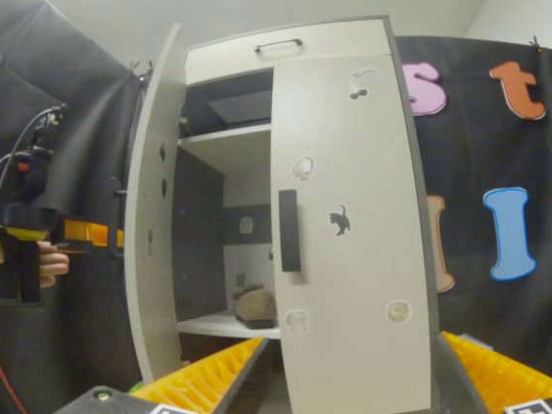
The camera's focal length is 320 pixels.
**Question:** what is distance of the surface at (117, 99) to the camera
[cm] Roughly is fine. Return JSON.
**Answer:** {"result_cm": 104}

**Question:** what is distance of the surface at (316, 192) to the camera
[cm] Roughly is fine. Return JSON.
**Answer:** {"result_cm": 52}

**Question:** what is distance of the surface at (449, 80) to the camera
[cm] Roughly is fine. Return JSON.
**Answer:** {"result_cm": 85}

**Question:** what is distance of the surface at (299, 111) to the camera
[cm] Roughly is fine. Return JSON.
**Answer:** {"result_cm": 56}

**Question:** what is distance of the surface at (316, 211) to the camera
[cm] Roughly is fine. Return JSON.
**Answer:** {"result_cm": 51}

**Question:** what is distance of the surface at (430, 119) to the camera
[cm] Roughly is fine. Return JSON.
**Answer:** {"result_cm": 84}

